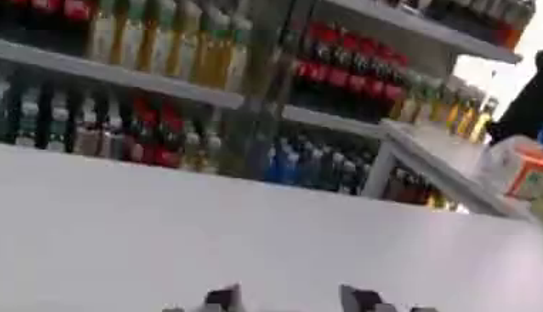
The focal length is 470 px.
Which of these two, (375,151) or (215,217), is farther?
(375,151)

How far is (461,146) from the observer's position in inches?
53.96

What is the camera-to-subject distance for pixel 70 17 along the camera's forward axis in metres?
1.17

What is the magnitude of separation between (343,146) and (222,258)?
1314 mm

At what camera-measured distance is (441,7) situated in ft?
5.12

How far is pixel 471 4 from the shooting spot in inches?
61.88

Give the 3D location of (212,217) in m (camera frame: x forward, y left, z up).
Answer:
(0.498, 0.063, -0.066)

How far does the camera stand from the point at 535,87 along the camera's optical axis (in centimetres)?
146.6

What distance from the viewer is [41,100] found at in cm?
130.6

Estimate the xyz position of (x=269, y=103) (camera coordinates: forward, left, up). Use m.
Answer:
(1.299, 0.006, 0.142)

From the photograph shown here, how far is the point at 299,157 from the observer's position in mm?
1552

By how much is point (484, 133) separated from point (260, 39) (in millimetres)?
919

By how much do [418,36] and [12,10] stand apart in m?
1.44

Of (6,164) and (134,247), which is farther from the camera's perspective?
(6,164)

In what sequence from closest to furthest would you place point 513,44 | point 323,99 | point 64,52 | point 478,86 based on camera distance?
point 64,52 → point 323,99 → point 513,44 → point 478,86

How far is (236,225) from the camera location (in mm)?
498

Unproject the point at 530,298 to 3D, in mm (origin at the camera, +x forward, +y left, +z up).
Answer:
(567, -319, -175)

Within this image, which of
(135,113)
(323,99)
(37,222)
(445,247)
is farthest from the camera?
(323,99)

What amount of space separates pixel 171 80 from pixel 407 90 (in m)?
0.79

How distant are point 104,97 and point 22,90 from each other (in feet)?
0.73

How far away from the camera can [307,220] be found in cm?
57.1

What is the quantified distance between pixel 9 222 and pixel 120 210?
10.1 cm

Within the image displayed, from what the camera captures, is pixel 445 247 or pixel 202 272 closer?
pixel 202 272
